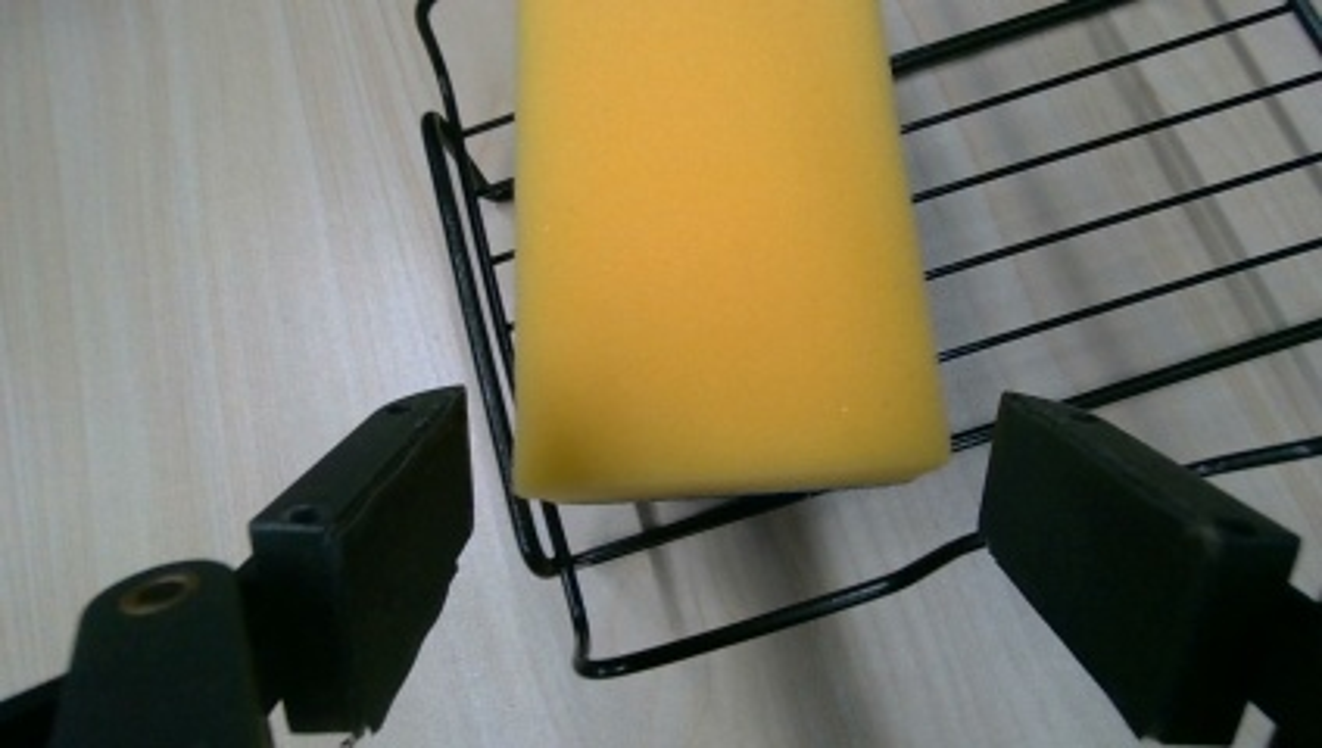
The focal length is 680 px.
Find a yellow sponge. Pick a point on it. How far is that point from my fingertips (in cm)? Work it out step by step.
Where the fingertips would meet: pixel (713, 413), depth ~ 11.2 cm
Yellow sponge: pixel (728, 359), depth ~ 10.7 cm
Forward = object depth - fingertip depth = 10.7 - 11.2 = -0.5 cm
Right of the fingertips ~ 0.2 cm
Down from the fingertips ~ -0.9 cm
Straight-line distance = sqrt(forward**2 + right**2 + down**2) = sqrt((-0.5)**2 + 0.2**2 + (-0.9)**2) = 1.0 cm
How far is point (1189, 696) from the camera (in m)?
0.060
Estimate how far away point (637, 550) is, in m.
0.169
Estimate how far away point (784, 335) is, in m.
0.107
